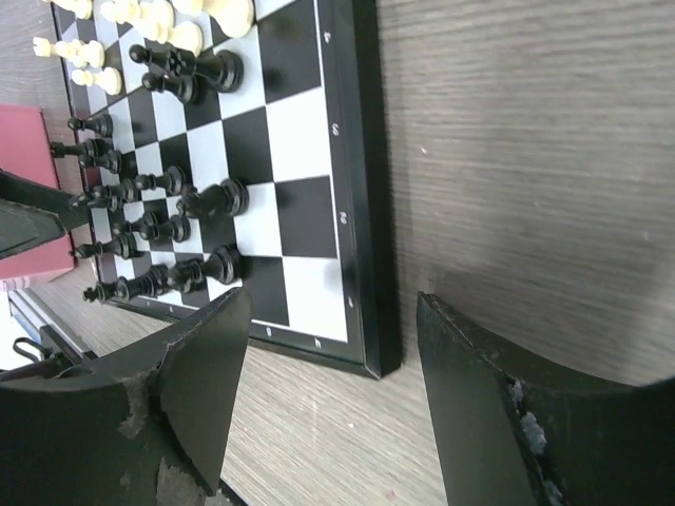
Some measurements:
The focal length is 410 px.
> If the gripper swept sideways toward the white pawn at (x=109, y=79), which of its sides, left or right, would the gripper reach first, as seen from the camera?
right
> In a vertically flipped version of this photo, is the white pawn on the right or left?
left
